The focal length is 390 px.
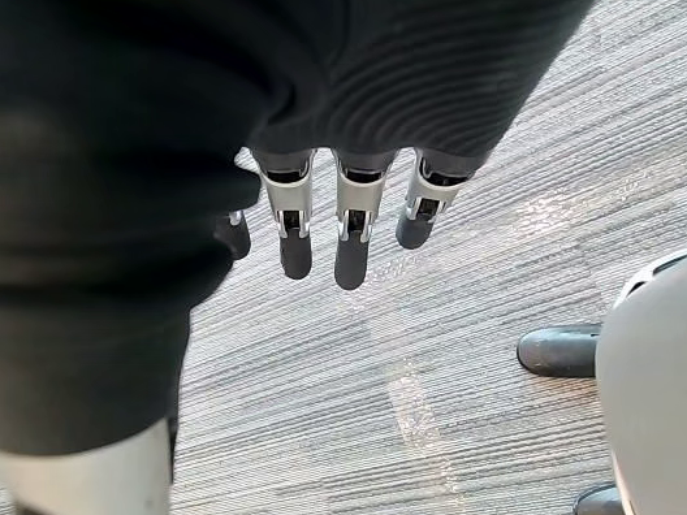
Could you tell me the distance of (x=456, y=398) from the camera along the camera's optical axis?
1.804 feet

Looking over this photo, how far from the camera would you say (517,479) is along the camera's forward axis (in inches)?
20.04

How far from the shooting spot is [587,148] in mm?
532

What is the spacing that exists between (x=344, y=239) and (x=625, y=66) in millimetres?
552

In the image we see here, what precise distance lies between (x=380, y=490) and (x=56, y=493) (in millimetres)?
625

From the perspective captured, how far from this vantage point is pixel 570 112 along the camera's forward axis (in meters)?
0.544

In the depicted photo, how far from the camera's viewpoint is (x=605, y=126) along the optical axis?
1.730 feet

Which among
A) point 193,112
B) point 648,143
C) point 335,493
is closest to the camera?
point 193,112

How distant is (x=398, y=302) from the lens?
598mm

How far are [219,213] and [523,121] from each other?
60.2cm

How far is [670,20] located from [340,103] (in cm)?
65.7

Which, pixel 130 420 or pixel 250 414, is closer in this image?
pixel 130 420

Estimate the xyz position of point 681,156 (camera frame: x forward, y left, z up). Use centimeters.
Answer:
(49.4, -40.0, 11.8)

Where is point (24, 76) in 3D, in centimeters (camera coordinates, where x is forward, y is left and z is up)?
(3.5, 2.9, 1.6)

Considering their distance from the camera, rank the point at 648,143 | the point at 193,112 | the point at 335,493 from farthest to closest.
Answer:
the point at 335,493 > the point at 648,143 > the point at 193,112

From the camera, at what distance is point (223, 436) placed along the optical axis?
27.74 inches

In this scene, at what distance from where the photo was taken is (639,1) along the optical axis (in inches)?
20.91

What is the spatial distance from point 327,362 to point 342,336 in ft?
0.171

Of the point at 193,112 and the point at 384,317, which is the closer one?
the point at 193,112

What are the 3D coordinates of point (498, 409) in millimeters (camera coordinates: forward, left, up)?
(527, -210, -205)

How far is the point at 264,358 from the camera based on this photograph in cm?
68.3

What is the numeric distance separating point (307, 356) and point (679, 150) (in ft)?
1.864

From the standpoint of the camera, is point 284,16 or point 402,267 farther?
point 402,267
